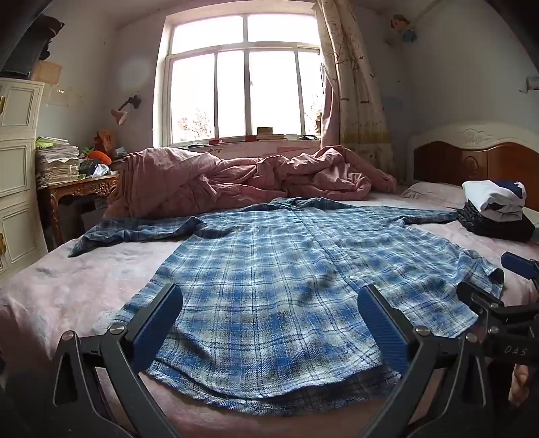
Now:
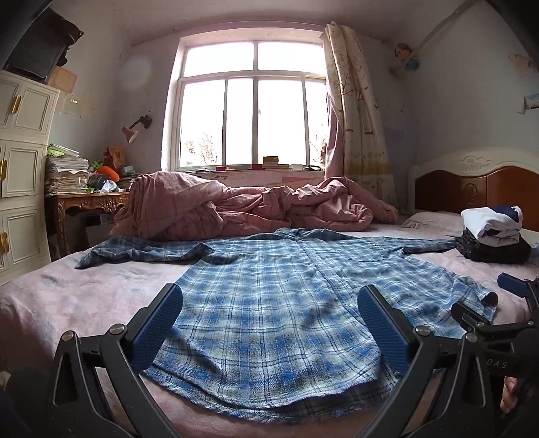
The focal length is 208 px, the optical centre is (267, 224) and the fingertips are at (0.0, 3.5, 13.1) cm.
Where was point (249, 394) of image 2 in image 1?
[240, 381]
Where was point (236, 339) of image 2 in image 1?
[227, 319]
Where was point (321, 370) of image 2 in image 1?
[319, 354]
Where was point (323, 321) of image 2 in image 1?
[322, 295]
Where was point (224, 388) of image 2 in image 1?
[213, 375]
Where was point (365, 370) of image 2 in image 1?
[368, 353]
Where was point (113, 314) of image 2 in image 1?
[102, 299]
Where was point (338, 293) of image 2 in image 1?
[337, 265]
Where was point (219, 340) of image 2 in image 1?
[208, 321]
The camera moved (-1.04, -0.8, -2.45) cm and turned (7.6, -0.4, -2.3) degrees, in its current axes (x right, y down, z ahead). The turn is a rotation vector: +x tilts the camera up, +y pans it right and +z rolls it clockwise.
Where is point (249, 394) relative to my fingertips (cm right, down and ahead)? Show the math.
Same point in image 1: (240, 381)
Lens distortion: too large to triangulate
Depth by eye: about 14.0 cm
Right of the camera: about -1.7 cm
Down from the camera: about 15.3 cm
Offset = (right, down, depth) - fingertips = (-1.7, 15.3, 14.0) - (0.0, 3.5, 13.1) = (-1.7, 11.8, 0.9) cm
Would the fingertips close on that exact spot? no
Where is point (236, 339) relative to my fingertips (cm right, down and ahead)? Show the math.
Same point in image 1: (227, 319)
Lens distortion: large, but it has little effect on this depth
With the camera's turn undone = (227, 319) rotated by (-7.6, 0.4, 2.3) degrees = (221, 353)
Parallax in x = 221 - 236 = -15 px
Pixels from centre = 221 - 267 = -46 px
Depth = (focal length * move right - pixels from centre * move ahead) / parallax = (208 * (-1.04) - (-46) * (-2.45)) / (-15) = (-216.32 - 112.7) / (-15) = -329.02 / (-15) = 21.9 cm
Right of the camera: about -3.8 cm
Down from the camera: about 13.8 cm
Offset = (right, down, depth) - fingertips = (-3.8, 13.8, 21.9) - (0.0, 3.5, 13.1) = (-3.8, 10.3, 8.8) cm
Would the fingertips close on that exact spot? no
